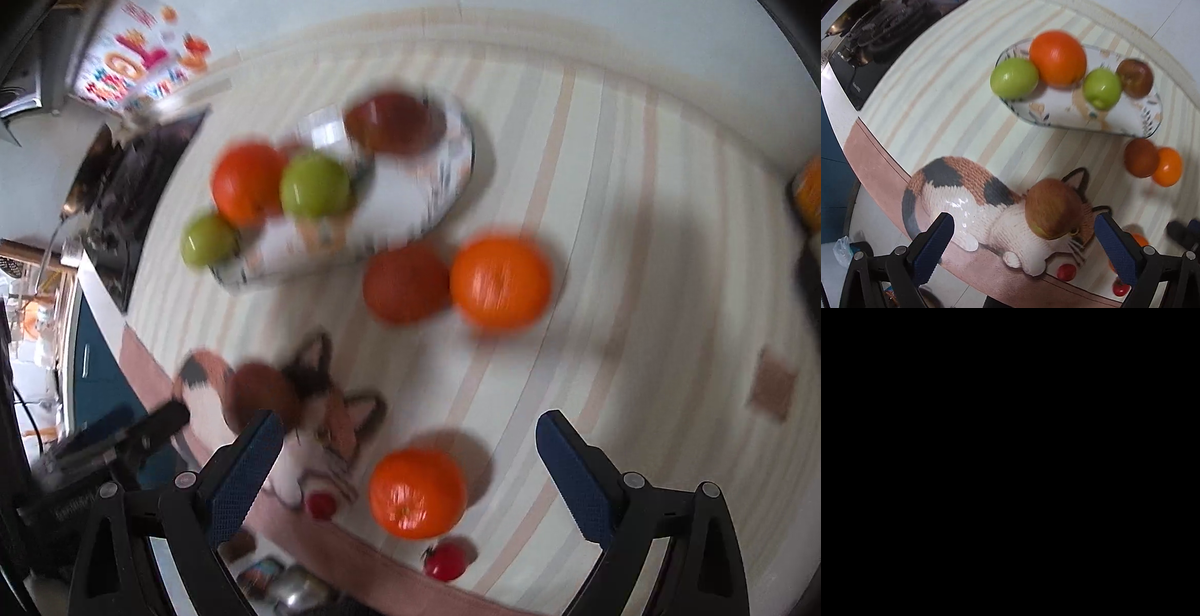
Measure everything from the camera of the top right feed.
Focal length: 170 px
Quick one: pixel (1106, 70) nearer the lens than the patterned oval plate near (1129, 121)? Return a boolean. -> true
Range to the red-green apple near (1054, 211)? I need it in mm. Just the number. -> 150
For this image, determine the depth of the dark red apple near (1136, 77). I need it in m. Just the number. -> 0.182
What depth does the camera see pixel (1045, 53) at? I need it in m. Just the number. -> 0.182
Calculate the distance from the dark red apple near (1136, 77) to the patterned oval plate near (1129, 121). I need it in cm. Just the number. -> 7.1
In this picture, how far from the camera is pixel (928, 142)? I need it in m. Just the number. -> 0.236
